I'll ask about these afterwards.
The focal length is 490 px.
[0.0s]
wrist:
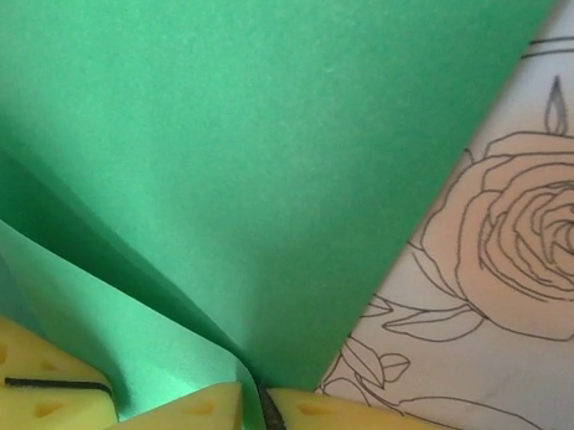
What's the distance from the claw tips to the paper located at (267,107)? 2.2 in
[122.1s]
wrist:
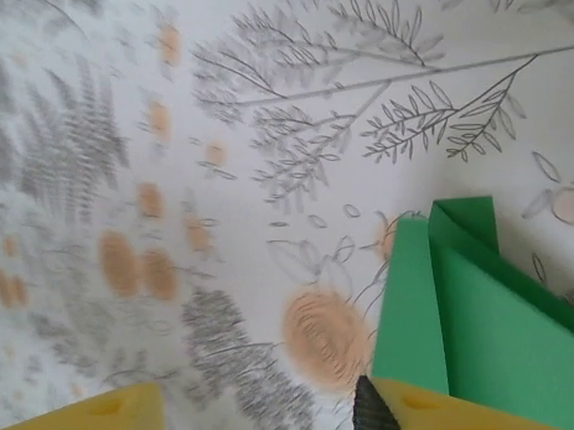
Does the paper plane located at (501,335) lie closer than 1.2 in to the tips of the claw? no
